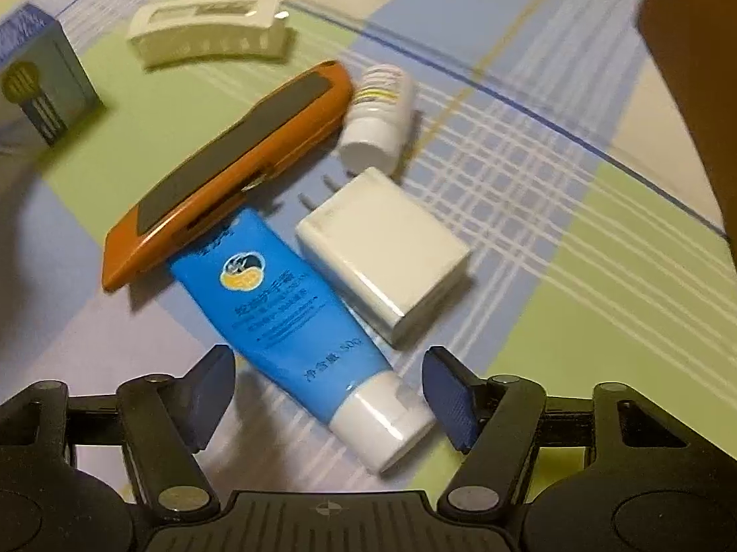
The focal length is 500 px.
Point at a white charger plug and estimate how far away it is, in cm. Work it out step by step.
Pixel: (383, 250)
Edges: (342, 294), (427, 209)
Apparent size = sqrt((427 - 342)**2 + (294 - 209)**2) = 120 px
Physical size ~ 4.1 cm
Depth = focal length * physical size / apparent size = 500 * 4.1 / 120 = 17.1 cm
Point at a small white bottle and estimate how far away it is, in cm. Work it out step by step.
Pixel: (375, 111)
Edges: (346, 113), (412, 132)
Apparent size = sqrt((412 - 346)**2 + (132 - 113)**2) = 69 px
Physical size ~ 2.8 cm
Depth = focal length * physical size / apparent size = 500 * 2.8 / 69 = 20.3 cm
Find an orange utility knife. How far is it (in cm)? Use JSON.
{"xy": [231, 172], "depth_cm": 18.9}
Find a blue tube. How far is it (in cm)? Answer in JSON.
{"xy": [282, 310], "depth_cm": 16.4}
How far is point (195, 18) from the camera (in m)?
0.235
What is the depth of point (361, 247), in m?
0.163
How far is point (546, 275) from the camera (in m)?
0.179
